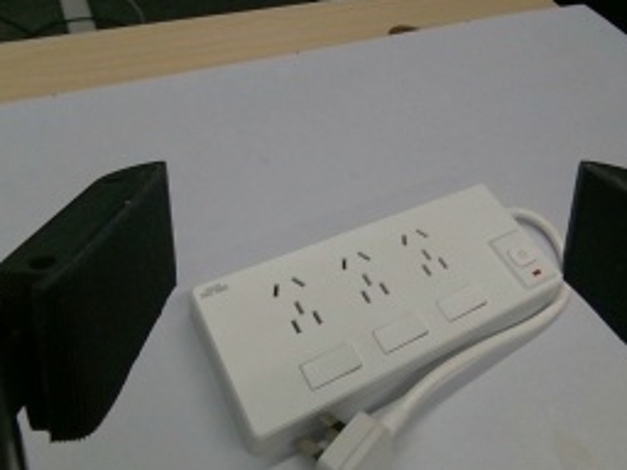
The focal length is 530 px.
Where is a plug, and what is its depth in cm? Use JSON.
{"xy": [351, 451], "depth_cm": 23.5}
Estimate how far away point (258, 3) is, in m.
1.696
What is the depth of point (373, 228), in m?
0.328
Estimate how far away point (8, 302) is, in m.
0.067
